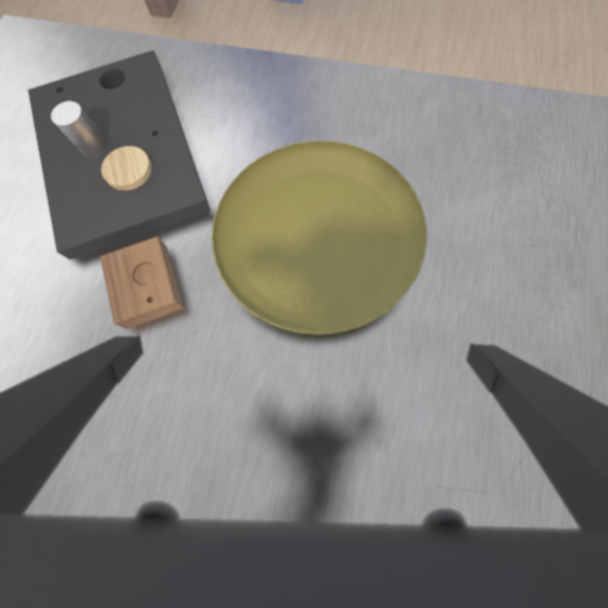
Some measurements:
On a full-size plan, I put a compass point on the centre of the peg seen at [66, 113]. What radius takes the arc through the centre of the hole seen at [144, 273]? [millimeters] 149
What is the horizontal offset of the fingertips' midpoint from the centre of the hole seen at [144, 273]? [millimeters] 165
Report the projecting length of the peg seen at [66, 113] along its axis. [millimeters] 39
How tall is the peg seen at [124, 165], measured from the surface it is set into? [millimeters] 7
